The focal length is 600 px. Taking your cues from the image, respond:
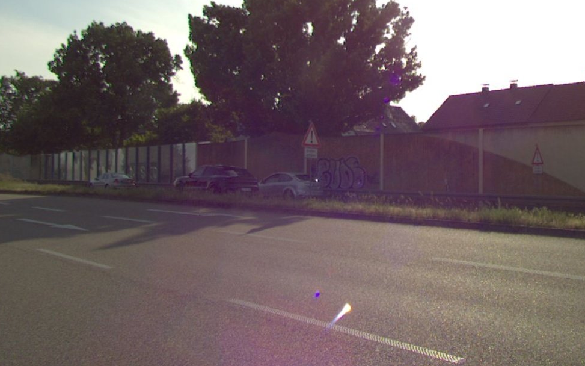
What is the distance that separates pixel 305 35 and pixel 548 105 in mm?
21251

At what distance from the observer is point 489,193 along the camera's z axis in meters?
25.9

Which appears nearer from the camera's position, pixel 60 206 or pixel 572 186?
pixel 572 186

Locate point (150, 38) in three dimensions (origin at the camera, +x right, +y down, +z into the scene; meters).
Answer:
(-15.96, -16.01, 69.55)

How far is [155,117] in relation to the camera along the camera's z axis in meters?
56.8

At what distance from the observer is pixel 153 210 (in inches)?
886

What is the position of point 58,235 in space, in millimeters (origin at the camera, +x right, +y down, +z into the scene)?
(-5277, 1132, 14480)

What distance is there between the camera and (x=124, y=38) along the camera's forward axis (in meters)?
63.3

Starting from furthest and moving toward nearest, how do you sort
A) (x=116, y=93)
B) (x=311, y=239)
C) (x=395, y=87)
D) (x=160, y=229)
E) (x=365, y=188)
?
1. (x=116, y=93)
2. (x=395, y=87)
3. (x=365, y=188)
4. (x=160, y=229)
5. (x=311, y=239)

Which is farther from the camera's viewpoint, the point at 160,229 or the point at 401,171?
the point at 401,171

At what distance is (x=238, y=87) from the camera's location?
38.9 m

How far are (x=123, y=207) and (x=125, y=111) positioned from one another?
40.0 metres

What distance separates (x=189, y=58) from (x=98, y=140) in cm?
3671

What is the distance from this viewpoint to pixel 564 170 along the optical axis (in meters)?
23.2

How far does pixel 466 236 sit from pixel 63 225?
35.0ft

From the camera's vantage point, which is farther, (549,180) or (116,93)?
(116,93)

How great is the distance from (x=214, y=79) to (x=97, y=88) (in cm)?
2843

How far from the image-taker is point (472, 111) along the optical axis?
53422 millimetres

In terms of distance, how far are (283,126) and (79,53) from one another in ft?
107

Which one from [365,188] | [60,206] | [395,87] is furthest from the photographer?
[395,87]

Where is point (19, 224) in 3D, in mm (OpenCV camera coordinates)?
(-7412, 1091, 17531)

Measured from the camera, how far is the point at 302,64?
122 feet

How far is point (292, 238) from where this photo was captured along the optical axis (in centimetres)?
1271
